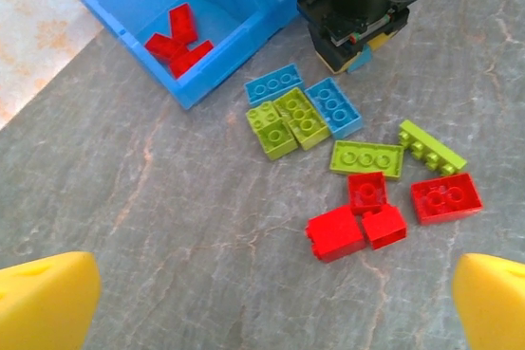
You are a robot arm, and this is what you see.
Assuming grippers parked at each side edge of the image and the closer one picks things up, will the left gripper pick up the blue brick located at (343, 117)? Return JSON. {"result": "no"}
If a laser pointer's dot moved from the red lego located at (448, 197) to the blue brick located at (343, 117) on a screen displaying this picture, would it travel left or right? Return JSON. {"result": "left"}
To push the red lego located at (448, 197) aside, should the gripper travel along the right or left part of the frame? Return JSON. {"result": "right"}
